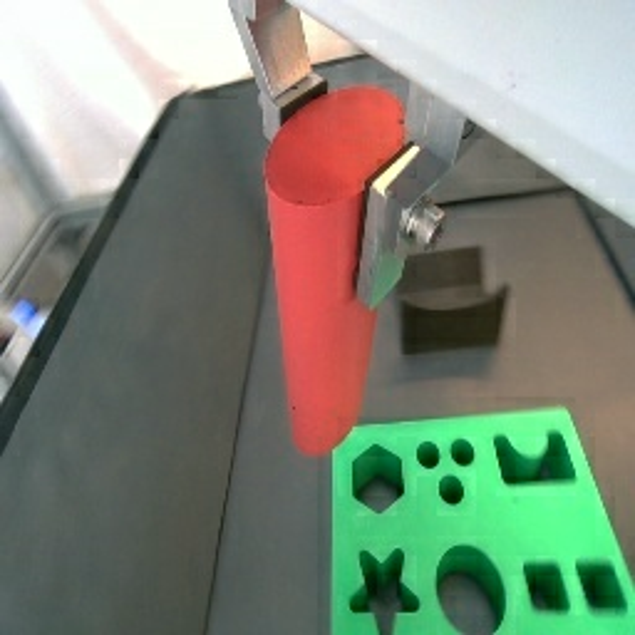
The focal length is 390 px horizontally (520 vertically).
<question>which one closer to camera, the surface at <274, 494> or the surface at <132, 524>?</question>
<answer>The surface at <132, 524></answer>
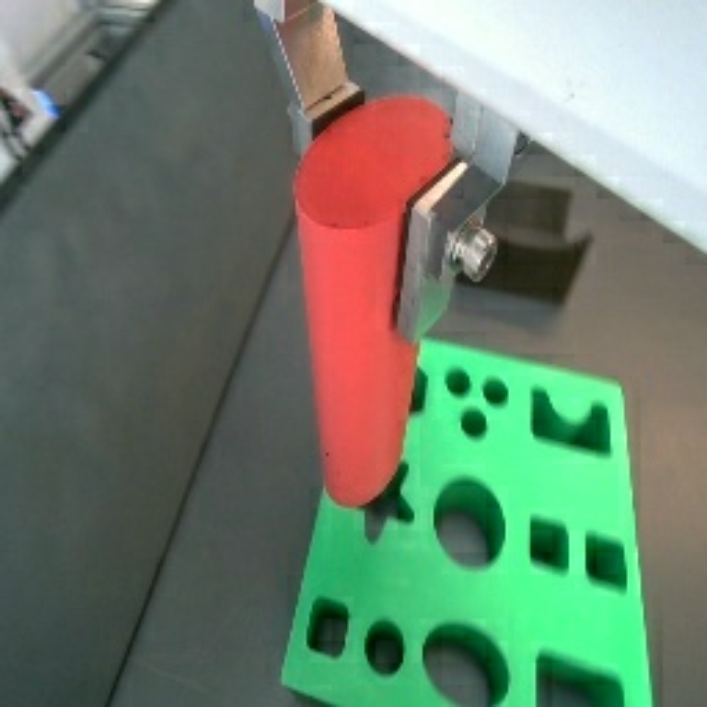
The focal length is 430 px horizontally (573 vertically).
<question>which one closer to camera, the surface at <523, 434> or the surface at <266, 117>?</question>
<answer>The surface at <523, 434></answer>
